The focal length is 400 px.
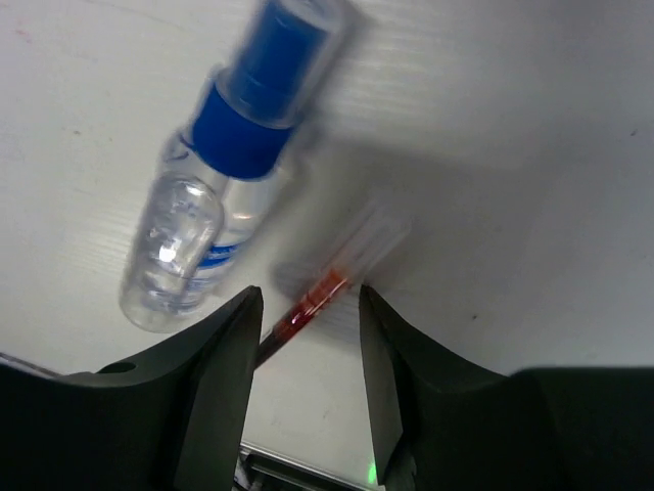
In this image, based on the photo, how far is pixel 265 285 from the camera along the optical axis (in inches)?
6.44

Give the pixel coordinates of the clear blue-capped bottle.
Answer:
[205, 219]

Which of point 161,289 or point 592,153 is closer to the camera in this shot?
point 592,153

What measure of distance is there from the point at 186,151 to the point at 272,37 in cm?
3.7

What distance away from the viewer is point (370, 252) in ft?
0.44

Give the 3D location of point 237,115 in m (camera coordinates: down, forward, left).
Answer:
(-0.031, 0.090, 0.020)

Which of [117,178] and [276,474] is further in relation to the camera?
[276,474]

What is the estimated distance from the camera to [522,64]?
0.08 meters

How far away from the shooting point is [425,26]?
3.34 inches

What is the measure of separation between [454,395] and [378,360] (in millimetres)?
57

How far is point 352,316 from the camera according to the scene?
160mm

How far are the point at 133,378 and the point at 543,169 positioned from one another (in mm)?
100

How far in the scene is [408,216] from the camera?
120 millimetres

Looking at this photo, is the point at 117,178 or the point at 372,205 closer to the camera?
the point at 372,205

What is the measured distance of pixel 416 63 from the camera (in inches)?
3.57

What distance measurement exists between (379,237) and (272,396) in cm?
14.7

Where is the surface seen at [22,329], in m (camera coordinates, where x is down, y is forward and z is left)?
(0.057, 0.287, 0.221)

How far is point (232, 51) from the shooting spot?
10.1cm

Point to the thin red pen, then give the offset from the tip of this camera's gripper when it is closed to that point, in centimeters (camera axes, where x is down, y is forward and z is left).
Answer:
(325,279), offset (-0.6, -0.1, -0.6)
